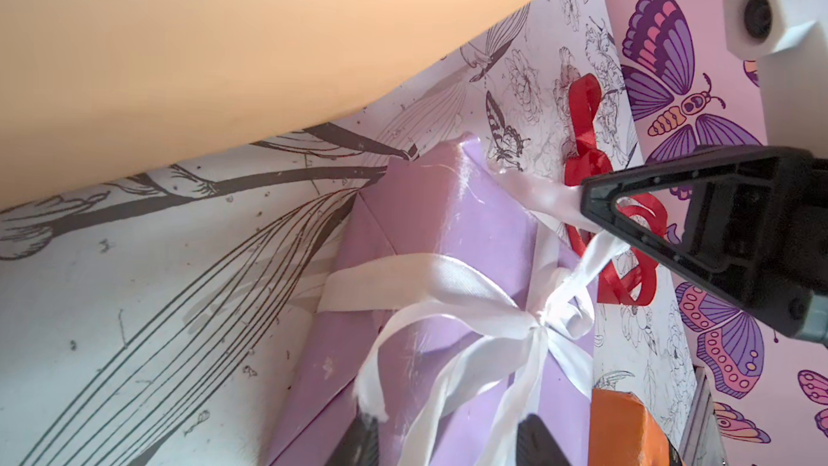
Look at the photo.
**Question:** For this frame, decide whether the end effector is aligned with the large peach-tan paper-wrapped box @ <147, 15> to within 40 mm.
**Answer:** no

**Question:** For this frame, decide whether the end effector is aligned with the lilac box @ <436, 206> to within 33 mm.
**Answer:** yes

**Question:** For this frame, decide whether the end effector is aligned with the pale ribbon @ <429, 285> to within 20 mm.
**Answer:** yes

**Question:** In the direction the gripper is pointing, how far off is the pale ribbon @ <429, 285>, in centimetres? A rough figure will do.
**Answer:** I'd say 6 cm.

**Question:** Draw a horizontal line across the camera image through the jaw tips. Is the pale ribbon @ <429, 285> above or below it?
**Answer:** The pale ribbon @ <429, 285> appears above the jaw tips in the camera image.

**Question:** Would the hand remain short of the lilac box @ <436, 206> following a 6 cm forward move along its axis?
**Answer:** yes

